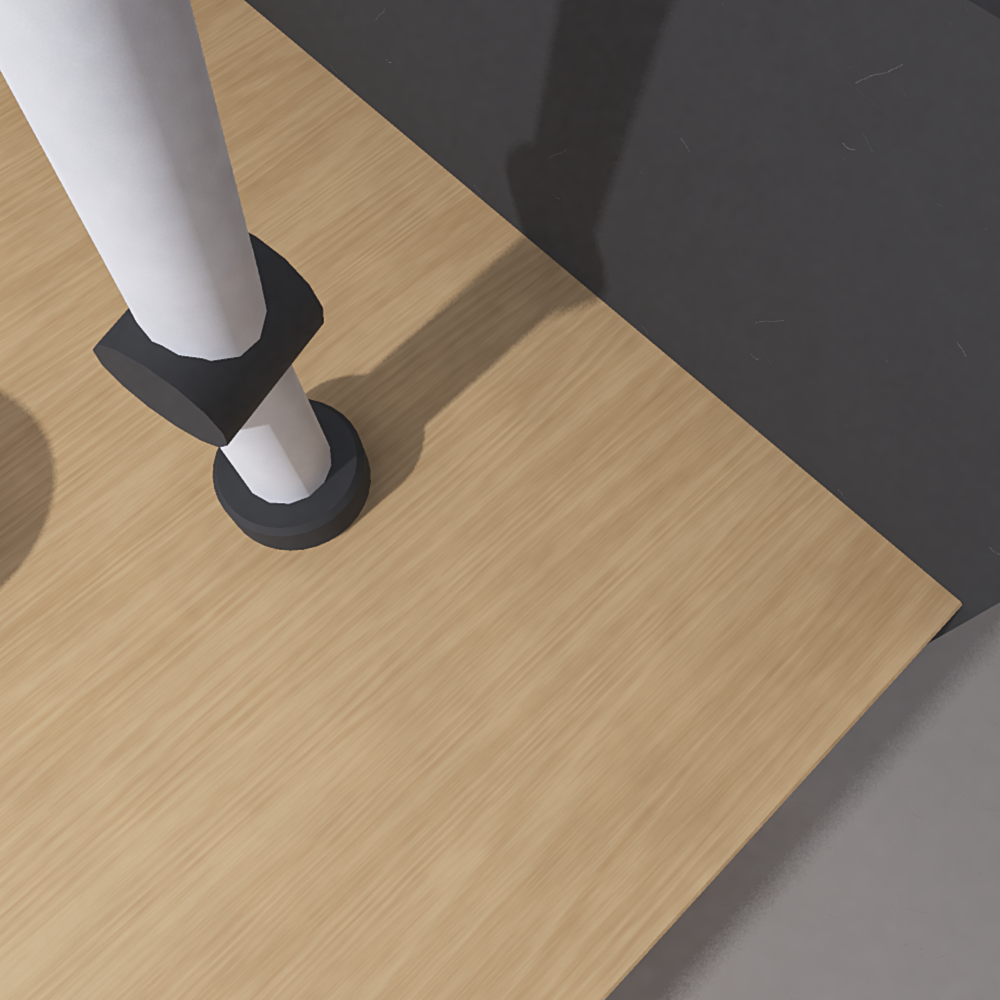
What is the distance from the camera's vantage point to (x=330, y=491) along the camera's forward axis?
566mm

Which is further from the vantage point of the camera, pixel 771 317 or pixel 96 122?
pixel 771 317

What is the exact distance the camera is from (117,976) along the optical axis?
49.6cm

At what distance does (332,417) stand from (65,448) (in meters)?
0.20

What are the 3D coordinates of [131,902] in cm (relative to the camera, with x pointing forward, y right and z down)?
(51.0, -20.8, 22.8)

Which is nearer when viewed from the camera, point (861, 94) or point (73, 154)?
point (73, 154)

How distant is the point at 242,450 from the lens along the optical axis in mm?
494

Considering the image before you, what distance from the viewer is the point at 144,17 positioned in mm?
235

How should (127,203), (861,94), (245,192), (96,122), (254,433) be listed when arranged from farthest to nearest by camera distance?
(245,192) → (254,433) → (861,94) → (127,203) → (96,122)

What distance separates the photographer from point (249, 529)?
0.56 meters

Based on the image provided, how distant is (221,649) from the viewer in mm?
565

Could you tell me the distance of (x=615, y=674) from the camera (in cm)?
55.2

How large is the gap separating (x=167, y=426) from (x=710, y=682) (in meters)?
0.40

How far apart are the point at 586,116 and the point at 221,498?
1.047 ft

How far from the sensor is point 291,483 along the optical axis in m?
0.54

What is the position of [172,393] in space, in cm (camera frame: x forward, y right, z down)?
(40.6, -14.7, -4.8)

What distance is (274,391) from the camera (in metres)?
0.46

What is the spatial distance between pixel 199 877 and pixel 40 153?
1.874ft

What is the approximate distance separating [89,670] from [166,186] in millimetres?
371

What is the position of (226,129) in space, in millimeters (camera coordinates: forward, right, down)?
(729, -221, -299)

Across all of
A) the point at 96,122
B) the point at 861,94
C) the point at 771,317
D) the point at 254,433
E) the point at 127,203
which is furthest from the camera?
the point at 771,317

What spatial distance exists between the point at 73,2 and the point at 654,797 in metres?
0.47

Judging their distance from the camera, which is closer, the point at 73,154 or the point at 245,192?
the point at 73,154
